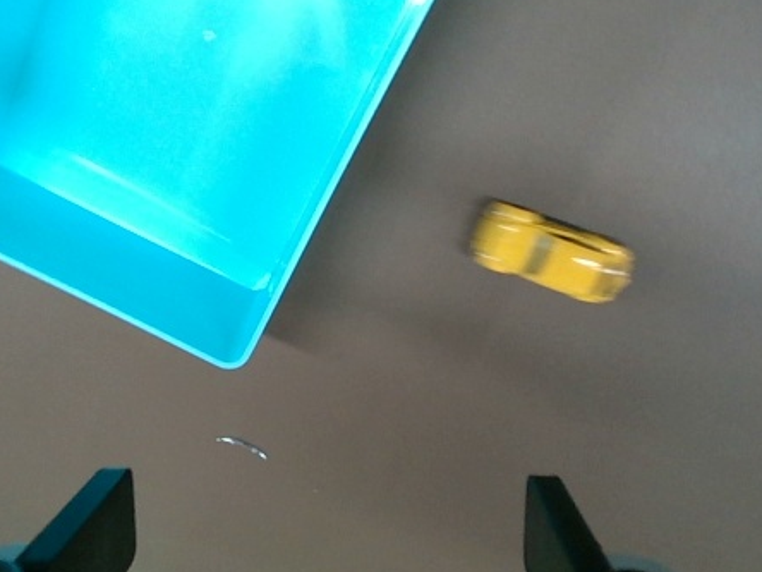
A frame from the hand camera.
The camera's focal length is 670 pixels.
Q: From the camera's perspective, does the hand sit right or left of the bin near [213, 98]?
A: Right.
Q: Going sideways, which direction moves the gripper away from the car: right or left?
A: Left.
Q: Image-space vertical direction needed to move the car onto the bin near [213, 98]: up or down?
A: Up.
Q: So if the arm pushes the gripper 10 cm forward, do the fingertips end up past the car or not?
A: No.
